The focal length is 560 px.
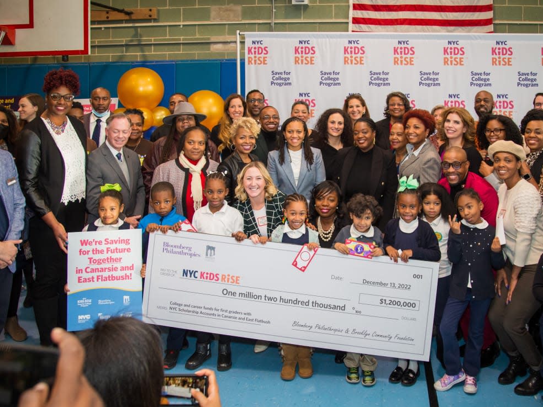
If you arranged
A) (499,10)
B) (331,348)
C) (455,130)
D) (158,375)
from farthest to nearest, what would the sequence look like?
1. (499,10)
2. (455,130)
3. (331,348)
4. (158,375)

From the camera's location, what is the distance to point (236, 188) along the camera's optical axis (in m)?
4.89

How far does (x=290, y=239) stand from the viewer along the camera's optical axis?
15.0 ft

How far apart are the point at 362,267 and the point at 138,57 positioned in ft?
25.6

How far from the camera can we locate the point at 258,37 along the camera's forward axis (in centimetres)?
866

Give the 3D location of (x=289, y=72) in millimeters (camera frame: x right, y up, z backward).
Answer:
(275, 2035, -8668)

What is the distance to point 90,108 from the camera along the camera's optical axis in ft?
32.6

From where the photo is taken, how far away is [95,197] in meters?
4.75

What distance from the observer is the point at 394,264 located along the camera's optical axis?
4199 millimetres

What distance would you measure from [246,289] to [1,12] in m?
6.31

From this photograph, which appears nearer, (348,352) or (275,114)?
(348,352)

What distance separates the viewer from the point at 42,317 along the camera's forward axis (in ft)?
15.0

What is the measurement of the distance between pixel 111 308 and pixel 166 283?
0.47 meters

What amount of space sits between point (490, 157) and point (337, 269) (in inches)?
60.7

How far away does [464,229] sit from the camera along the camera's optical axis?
4264 millimetres

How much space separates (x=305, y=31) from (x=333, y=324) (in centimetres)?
673

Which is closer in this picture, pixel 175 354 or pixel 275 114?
pixel 175 354

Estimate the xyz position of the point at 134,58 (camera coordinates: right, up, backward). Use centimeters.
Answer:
(-259, 273, -1059)

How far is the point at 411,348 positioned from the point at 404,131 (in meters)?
2.18

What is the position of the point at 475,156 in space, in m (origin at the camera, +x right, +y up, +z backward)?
(1.86, 0.43, -5.06)

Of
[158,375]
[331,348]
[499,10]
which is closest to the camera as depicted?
[158,375]

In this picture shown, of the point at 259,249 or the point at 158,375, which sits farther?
the point at 259,249

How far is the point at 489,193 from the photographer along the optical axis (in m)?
4.54
